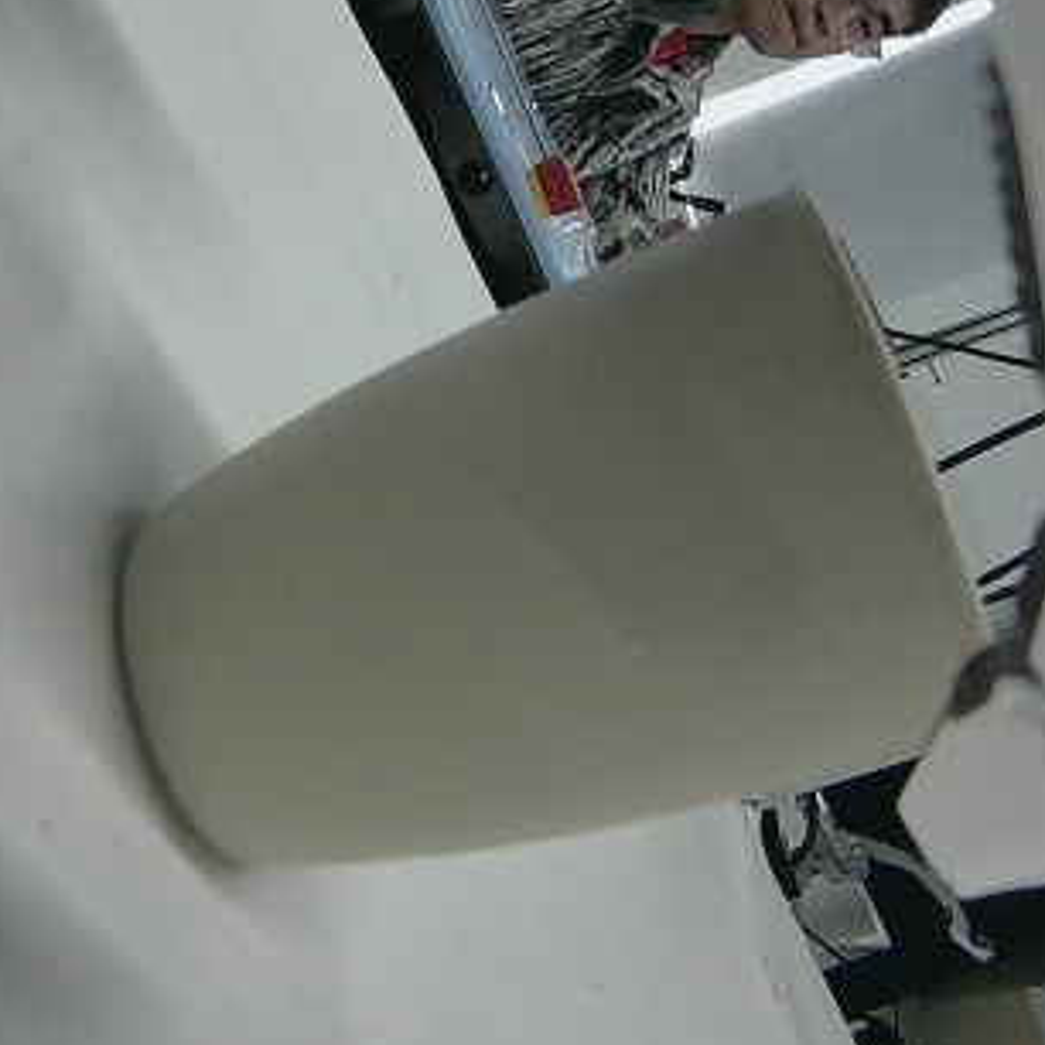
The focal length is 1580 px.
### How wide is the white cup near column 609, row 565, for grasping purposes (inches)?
2.4 inches

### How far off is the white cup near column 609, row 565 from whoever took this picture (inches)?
6.7 inches

